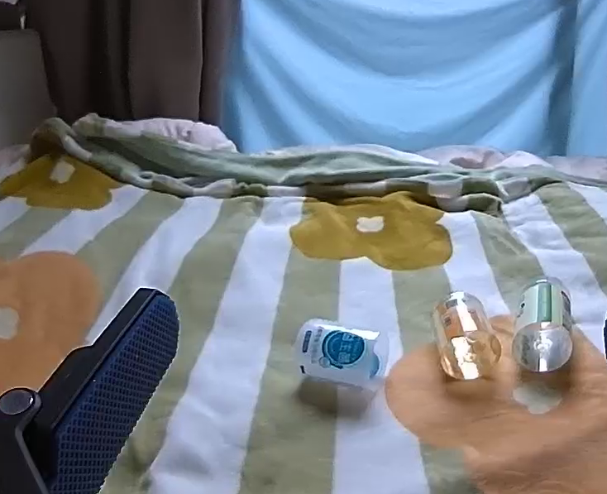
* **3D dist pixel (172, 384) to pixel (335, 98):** 0.91 meters.
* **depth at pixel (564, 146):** 1.19 meters.
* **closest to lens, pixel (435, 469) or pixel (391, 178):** Pixel (435, 469).
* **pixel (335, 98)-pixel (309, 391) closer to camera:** Pixel (309, 391).
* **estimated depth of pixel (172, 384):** 0.47 meters.
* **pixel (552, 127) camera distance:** 1.19 meters.
